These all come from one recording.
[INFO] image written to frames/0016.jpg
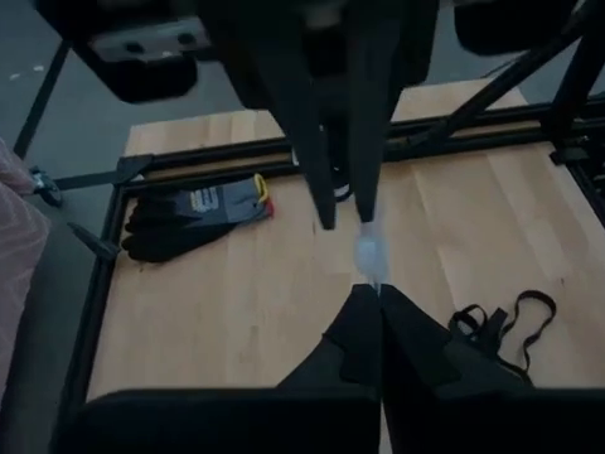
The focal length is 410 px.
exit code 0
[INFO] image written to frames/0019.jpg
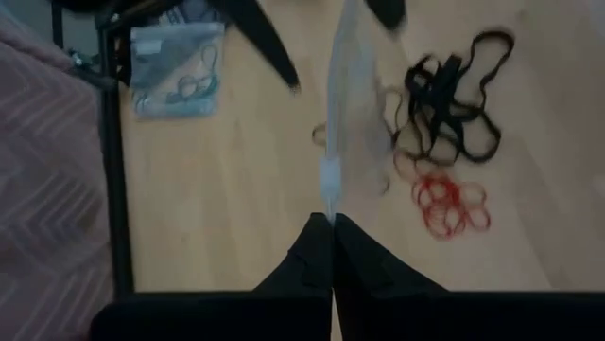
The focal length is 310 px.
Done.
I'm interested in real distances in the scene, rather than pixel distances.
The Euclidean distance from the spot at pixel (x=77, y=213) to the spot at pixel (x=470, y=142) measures 1.226 meters.
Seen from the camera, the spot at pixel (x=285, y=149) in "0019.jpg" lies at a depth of 0.435 meters.
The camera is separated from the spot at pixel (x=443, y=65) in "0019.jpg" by 0.403 meters.
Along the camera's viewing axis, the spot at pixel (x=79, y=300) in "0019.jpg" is 0.941 meters out.
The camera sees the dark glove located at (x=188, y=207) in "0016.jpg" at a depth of 0.648 meters.
